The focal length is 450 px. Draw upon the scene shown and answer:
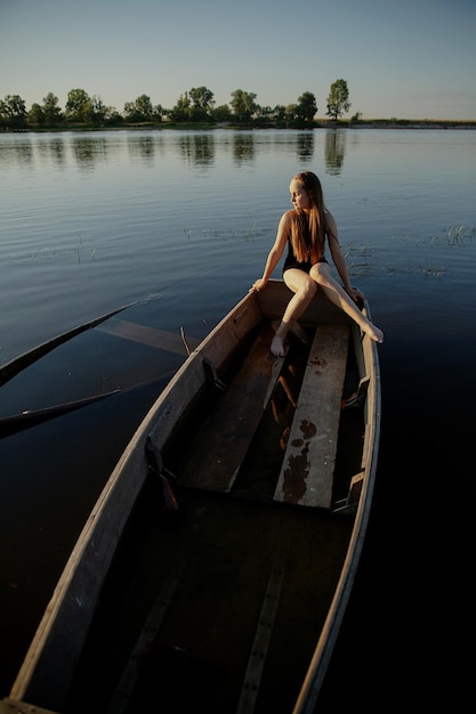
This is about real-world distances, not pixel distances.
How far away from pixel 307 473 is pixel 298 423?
823mm

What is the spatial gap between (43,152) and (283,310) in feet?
143

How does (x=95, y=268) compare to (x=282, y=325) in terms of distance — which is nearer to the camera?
(x=282, y=325)

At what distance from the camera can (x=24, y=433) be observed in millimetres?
5215

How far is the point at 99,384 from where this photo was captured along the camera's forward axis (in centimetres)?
628

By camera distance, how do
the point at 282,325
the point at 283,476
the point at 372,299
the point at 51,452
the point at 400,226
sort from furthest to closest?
the point at 400,226 > the point at 372,299 > the point at 282,325 > the point at 51,452 > the point at 283,476

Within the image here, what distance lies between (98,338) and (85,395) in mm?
1856

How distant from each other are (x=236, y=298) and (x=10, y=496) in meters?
6.12

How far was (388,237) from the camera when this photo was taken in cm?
1327

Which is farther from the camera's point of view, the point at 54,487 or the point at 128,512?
the point at 54,487

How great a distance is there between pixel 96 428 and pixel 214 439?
1.74m

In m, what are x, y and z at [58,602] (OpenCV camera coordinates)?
(-0.91, 1.25, 2.29)

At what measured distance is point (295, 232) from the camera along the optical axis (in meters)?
6.02

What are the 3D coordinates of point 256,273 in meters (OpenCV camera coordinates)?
(0.44, -2.01, 10.80)

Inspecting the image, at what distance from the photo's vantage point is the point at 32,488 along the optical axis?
4418 millimetres

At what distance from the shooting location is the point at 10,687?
2783 millimetres

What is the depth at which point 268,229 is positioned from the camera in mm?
14430

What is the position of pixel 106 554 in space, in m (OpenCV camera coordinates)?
(-0.83, 1.25, 2.85)

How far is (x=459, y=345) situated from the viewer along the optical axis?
7129 mm

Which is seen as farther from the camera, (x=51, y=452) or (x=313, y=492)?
(x=51, y=452)

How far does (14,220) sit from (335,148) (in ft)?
127

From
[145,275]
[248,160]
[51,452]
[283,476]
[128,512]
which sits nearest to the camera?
[128,512]

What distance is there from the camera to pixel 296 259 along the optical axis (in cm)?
628
